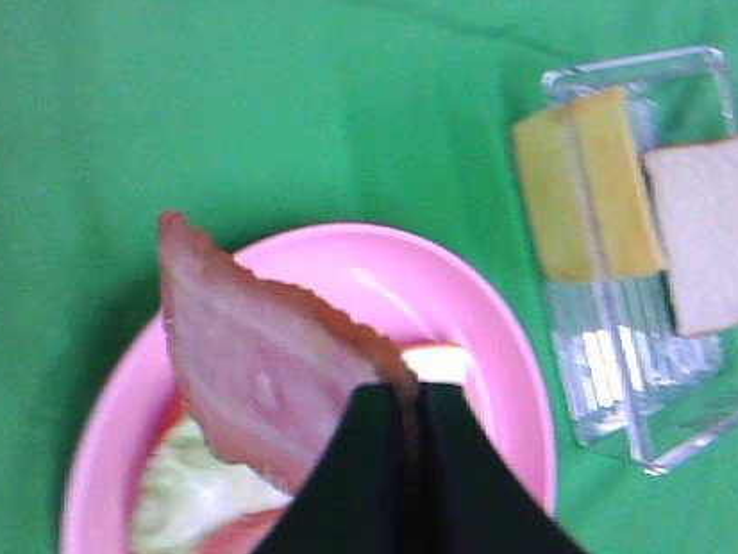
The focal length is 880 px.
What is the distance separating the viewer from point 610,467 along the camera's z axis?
0.464 m

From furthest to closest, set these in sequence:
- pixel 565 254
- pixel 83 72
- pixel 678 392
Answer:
1. pixel 678 392
2. pixel 565 254
3. pixel 83 72

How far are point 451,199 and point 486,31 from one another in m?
0.095

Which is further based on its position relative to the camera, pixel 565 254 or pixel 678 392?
pixel 678 392

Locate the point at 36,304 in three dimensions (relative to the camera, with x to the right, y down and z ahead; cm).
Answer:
(-11.5, 0.9, 31.4)

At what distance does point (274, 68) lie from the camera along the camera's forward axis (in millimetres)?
374

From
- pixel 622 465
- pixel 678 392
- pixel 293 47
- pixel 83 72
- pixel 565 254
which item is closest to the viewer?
pixel 83 72

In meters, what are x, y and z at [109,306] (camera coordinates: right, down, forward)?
(-0.094, 0.010, 0.327)

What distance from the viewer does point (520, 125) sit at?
43.7cm

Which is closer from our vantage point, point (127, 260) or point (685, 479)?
point (127, 260)

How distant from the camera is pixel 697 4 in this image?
55.0 centimetres

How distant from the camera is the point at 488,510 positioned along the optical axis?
0.086m

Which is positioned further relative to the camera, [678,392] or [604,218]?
[678,392]

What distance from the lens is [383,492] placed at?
9.0cm

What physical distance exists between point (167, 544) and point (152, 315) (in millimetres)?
81

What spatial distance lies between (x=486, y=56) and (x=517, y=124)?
39 mm

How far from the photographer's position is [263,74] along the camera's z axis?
0.371m

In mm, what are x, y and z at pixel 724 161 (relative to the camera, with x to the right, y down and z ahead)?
(189, -61, 460)

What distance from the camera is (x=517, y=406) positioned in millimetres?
402

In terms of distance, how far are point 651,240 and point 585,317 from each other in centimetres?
8.4

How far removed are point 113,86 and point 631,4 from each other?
323 millimetres

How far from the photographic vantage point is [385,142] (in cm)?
40.3

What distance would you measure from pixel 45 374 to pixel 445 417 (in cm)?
24.1
